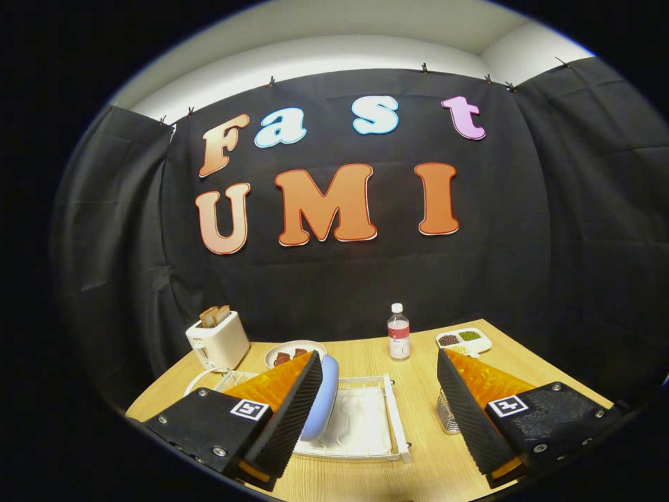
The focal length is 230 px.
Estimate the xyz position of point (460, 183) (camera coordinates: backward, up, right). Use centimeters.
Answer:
(-72.4, 29.8, 45.8)

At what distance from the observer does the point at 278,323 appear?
0.840m

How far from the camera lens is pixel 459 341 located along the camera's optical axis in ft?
1.818

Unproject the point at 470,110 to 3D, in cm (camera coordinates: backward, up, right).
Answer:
(-68.8, 73.7, 55.1)

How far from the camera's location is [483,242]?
727 millimetres

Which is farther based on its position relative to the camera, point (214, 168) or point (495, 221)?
point (214, 168)

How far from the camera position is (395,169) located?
2.454ft

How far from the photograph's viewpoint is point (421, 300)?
2.517ft

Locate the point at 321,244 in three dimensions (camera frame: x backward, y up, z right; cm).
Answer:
(-79.7, 2.7, -4.6)

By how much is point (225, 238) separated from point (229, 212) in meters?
0.119

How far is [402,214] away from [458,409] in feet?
2.449

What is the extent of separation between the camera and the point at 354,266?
788 mm

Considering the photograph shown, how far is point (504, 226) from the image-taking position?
0.700 m

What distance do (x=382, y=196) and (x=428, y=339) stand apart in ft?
1.910

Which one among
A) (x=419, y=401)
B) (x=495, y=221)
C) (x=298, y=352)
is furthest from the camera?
(x=495, y=221)

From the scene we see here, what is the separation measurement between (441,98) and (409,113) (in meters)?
0.206

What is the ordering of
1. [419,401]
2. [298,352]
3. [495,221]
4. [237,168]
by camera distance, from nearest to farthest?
[419,401] < [298,352] < [495,221] < [237,168]

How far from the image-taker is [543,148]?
1.896ft

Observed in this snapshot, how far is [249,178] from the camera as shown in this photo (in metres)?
0.814

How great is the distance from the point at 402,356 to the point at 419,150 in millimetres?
800

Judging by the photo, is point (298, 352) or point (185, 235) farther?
point (185, 235)

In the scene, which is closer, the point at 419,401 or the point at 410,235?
the point at 419,401

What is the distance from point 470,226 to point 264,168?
2.697ft
